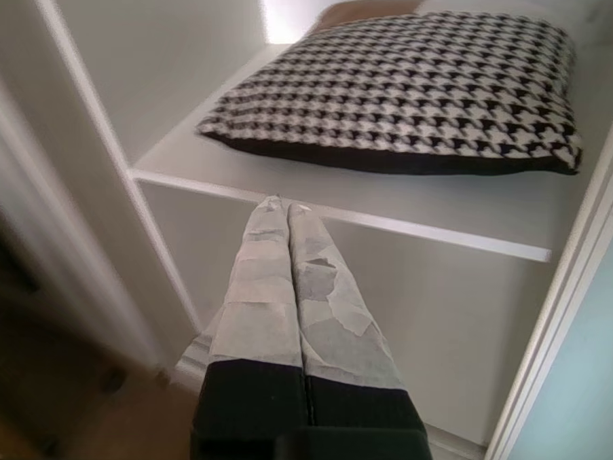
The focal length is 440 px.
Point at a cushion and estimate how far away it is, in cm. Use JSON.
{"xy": [404, 95], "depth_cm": 46.3}
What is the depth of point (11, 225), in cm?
77.6
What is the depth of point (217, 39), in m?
0.807
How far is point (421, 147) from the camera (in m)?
0.448
